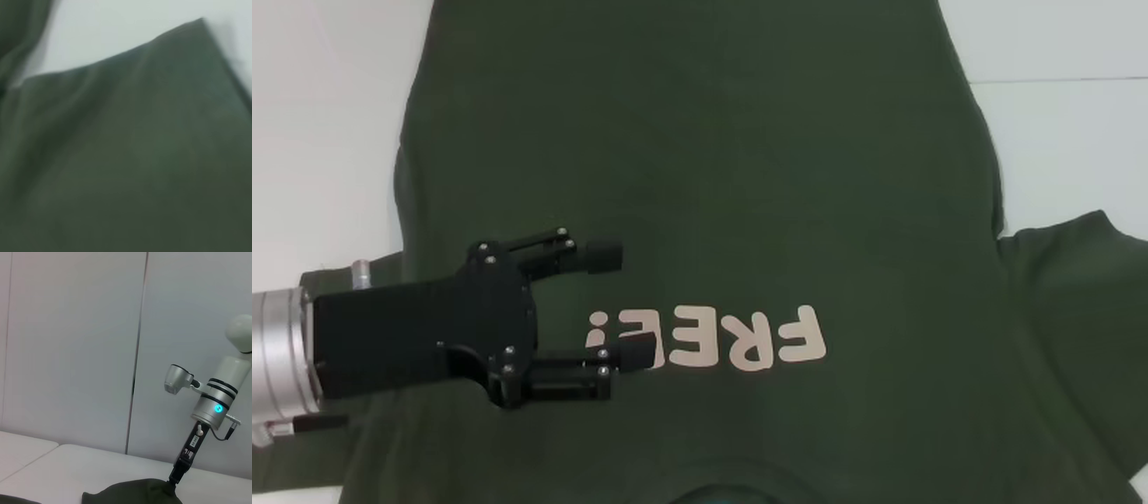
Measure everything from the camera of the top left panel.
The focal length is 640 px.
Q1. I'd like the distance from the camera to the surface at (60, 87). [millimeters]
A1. Close to 268 millimeters.

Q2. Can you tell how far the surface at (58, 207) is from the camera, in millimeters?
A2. It's 251 millimeters away.

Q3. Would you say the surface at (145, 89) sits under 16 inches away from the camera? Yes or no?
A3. yes

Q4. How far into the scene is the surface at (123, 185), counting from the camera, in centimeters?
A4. I'd estimate 24.7 centimeters.

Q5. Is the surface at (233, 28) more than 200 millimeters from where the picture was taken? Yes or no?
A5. yes

